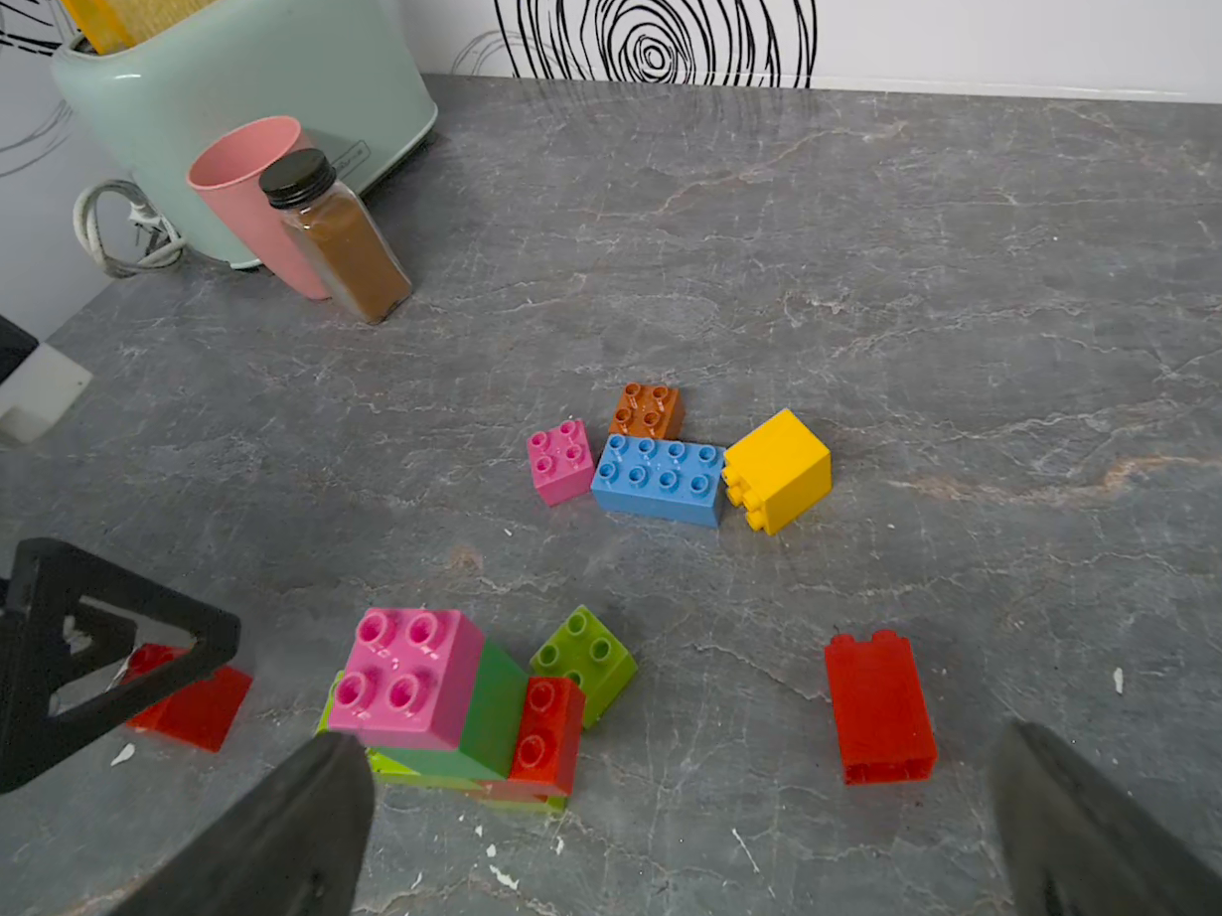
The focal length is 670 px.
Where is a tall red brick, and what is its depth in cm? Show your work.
Pixel: (878, 709)
Edge pixels: (833, 715), (925, 700)
Size in the image = sqrt((925 - 833)^2 + (715 - 700)^2) = 93 px
Real size: about 3.3 cm
Depth = focal length * real size / size in the image = 670 * 3.3 / 93 = 23.8 cm
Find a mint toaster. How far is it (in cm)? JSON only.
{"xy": [240, 75], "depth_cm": 46.3}
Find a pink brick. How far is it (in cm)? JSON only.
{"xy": [416, 684], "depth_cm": 18.1}
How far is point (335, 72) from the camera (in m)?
0.52
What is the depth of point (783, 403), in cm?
36.4
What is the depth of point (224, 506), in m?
0.40
